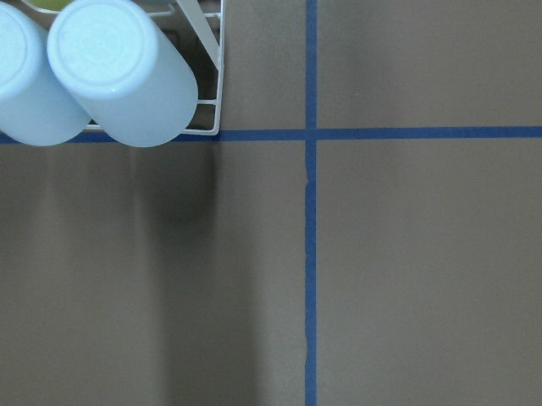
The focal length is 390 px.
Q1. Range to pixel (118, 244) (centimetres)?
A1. 35.8

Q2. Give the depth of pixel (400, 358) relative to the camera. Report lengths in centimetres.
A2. 34.3

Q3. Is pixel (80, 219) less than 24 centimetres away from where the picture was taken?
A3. No

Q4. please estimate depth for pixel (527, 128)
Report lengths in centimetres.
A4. 34.1

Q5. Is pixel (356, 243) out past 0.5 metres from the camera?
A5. No

